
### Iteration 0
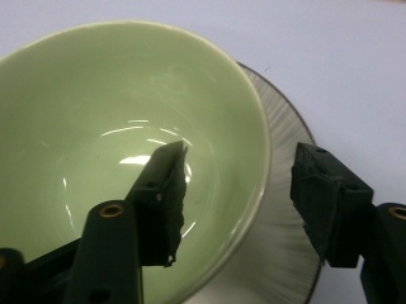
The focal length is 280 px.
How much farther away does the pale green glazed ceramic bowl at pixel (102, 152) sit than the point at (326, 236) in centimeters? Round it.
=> about 9 centimeters
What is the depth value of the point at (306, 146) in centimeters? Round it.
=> about 10 centimeters
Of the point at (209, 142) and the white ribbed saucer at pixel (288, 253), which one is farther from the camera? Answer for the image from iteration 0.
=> the point at (209, 142)
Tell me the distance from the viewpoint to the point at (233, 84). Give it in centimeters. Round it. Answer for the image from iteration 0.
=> about 11 centimeters

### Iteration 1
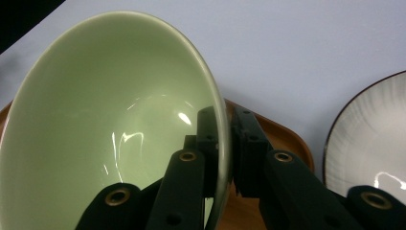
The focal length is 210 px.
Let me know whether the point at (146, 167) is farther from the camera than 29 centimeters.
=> no
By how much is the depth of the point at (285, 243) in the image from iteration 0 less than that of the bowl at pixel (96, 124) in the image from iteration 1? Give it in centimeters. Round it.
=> 5 centimeters
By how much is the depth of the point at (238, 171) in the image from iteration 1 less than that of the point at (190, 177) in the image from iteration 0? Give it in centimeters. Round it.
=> 8 centimeters
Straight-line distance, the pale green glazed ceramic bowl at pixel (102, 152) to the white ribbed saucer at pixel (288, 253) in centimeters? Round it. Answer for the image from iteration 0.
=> about 11 centimeters
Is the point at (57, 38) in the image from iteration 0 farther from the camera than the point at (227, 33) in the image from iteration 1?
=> no
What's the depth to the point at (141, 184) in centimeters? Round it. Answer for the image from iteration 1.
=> about 17 centimeters
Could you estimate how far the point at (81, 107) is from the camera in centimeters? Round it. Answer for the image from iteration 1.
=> about 17 centimeters
